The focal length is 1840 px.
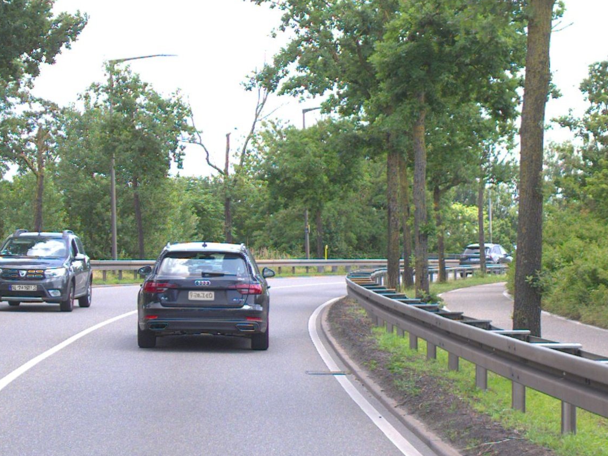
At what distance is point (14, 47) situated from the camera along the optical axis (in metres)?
42.4

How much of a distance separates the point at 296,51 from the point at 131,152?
28162 millimetres

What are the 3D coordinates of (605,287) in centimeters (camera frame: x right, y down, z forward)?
(515, 101, 3171)

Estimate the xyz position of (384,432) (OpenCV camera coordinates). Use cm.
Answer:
(65, 164, 1492)

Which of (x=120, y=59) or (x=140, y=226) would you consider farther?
(x=140, y=226)

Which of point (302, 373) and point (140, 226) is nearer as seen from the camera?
point (302, 373)

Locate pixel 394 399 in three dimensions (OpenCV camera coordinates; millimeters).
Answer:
(861, 1613, 17455)

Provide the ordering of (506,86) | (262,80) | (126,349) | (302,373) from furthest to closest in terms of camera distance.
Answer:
(262,80) > (506,86) > (126,349) > (302,373)

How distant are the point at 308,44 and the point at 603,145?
12.8 meters

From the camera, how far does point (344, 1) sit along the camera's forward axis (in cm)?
4055

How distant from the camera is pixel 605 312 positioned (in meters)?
30.3

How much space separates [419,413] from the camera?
632 inches

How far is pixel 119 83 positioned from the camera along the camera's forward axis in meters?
66.1

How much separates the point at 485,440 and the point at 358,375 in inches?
308

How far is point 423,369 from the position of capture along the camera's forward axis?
19.7m

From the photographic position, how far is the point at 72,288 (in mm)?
35842

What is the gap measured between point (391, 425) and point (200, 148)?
52.6 meters

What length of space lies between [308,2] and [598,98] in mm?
15962

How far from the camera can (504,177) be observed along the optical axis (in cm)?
6453

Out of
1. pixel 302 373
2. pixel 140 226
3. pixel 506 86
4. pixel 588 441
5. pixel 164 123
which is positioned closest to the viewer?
pixel 588 441

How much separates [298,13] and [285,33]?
0.99 meters

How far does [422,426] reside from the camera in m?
15.0
